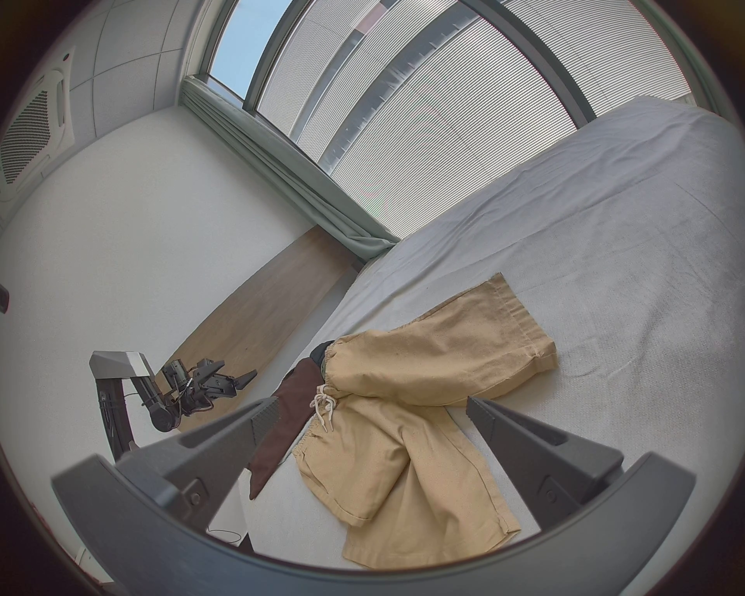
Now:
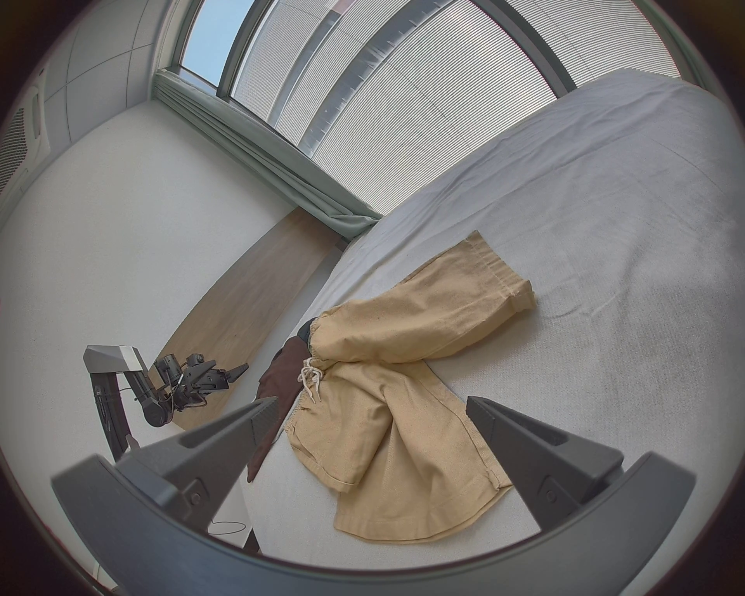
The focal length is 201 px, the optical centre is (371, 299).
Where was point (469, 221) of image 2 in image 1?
[492, 260]
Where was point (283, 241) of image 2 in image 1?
[301, 258]
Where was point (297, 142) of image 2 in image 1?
[317, 159]
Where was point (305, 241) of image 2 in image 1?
[322, 259]
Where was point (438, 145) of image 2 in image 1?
[458, 172]
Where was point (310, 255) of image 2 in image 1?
[326, 274]
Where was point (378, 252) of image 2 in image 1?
[396, 279]
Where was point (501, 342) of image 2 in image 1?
[521, 396]
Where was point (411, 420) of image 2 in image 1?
[430, 466]
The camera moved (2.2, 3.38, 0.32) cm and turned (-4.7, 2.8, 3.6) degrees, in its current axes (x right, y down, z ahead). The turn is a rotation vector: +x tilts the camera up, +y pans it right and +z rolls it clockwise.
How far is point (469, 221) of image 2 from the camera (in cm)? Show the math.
Match in image 1: (492, 260)
Lens distortion: too large to triangulate
Depth ≈ 37.7 cm
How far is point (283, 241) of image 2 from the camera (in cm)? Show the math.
Match in image 1: (301, 258)
Lens distortion: small
Corrected for the turn = (301, 258) rotated by (4.7, -2.8, -3.6) degrees = (285, 245)
Disparity in y = 245 − 241 = 4 px, too small to triangulate
Depth ≈ 118.7 cm
